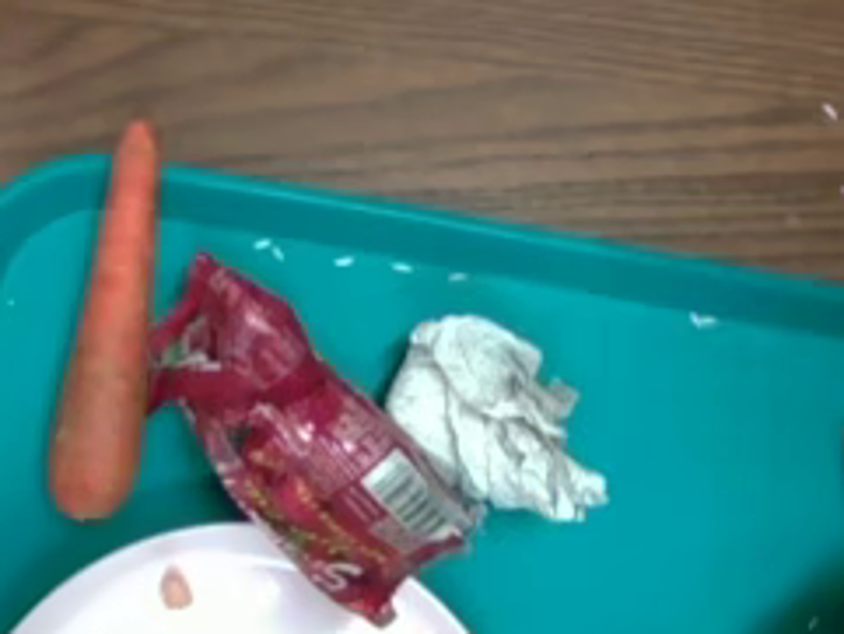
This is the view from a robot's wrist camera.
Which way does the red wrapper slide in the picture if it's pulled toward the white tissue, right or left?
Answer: right
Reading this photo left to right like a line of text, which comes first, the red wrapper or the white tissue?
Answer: the red wrapper
